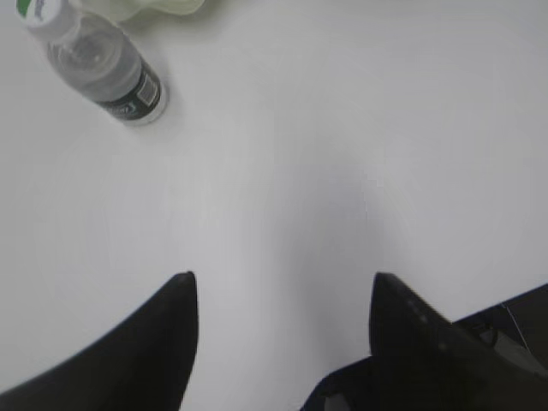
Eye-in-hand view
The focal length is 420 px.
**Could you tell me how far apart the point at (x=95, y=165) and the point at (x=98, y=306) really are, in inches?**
approx. 5.3 inches

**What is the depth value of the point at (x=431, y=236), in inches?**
approx. 15.7 inches

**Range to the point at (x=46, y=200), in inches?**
approx. 16.1 inches

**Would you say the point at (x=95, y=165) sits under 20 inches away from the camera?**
yes

